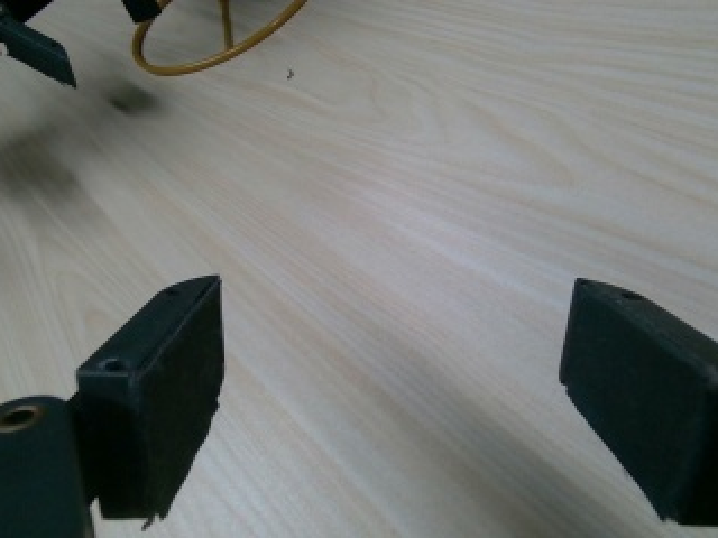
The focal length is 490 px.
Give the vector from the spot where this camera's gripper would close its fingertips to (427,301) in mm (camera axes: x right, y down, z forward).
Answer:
(19, 5, 63)

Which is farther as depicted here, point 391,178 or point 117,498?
point 391,178

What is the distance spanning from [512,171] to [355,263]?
0.236ft

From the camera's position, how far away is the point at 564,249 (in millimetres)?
170

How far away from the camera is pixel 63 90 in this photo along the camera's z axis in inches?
15.26

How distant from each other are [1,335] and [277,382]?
172mm

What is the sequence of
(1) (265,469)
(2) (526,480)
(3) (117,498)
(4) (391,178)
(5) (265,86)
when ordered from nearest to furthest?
(3) (117,498) → (2) (526,480) → (1) (265,469) → (4) (391,178) → (5) (265,86)

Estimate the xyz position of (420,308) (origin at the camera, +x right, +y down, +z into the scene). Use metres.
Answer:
(0.022, 0.014, 0.175)

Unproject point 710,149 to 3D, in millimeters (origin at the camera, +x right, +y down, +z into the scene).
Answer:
(123, -42, 173)

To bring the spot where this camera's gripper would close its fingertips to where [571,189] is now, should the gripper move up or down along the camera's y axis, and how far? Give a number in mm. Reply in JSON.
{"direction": "up", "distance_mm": 36}

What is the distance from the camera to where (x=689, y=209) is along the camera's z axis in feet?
0.538

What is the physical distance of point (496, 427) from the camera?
5.78 inches

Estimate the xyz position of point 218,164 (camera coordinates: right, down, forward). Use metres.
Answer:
(-0.076, -0.056, 0.260)

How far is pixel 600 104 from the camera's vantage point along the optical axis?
19.8 cm

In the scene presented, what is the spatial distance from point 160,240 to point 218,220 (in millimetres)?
34

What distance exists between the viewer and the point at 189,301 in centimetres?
8.2

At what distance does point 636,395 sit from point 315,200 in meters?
0.165

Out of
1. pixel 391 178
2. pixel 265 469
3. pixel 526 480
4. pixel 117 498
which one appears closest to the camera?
pixel 117 498

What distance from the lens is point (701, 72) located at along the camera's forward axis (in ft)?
0.622

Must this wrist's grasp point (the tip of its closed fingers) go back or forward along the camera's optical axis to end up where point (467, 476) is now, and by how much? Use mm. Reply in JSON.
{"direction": "forward", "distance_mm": 30}

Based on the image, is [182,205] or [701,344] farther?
[182,205]

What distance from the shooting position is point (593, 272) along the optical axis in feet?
0.533

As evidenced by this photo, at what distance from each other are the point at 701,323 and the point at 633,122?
0.084m

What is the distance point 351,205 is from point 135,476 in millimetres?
161

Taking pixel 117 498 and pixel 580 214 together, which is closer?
pixel 117 498

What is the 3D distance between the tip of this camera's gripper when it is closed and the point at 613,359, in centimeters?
4.8

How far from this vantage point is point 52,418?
0.060 meters
